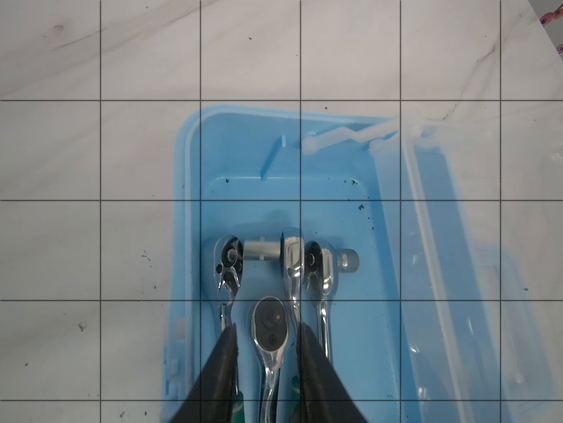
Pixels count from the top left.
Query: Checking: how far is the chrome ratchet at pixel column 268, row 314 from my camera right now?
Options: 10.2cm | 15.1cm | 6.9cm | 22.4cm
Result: 15.1cm
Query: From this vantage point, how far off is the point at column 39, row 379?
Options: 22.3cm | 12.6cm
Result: 12.6cm
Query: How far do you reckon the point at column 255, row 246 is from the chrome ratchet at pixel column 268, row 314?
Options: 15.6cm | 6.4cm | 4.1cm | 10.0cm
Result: 4.1cm
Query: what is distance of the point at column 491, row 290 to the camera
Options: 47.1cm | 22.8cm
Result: 22.8cm
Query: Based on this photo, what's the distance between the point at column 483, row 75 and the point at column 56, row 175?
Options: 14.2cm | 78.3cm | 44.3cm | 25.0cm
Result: 44.3cm
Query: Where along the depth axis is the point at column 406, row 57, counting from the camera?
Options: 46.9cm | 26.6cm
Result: 26.6cm
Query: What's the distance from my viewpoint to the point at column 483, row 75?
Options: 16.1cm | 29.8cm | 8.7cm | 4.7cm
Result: 29.8cm
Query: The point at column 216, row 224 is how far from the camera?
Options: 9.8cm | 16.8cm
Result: 16.8cm
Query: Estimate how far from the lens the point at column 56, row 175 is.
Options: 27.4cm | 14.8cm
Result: 14.8cm
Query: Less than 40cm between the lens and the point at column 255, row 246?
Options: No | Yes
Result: Yes
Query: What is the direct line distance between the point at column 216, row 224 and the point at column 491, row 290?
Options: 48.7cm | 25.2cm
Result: 25.2cm
